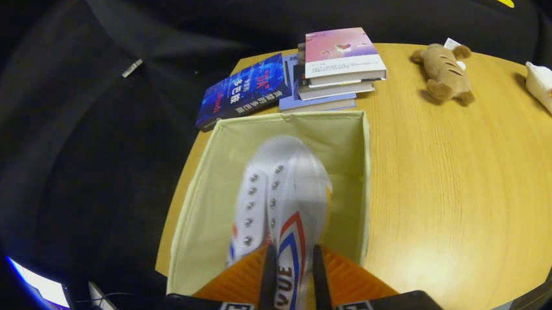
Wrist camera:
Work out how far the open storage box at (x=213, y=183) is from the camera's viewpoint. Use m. Around 0.280 m
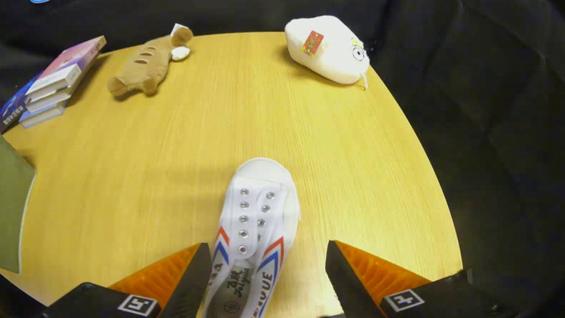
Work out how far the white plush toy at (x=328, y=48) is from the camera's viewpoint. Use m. Around 0.373 m
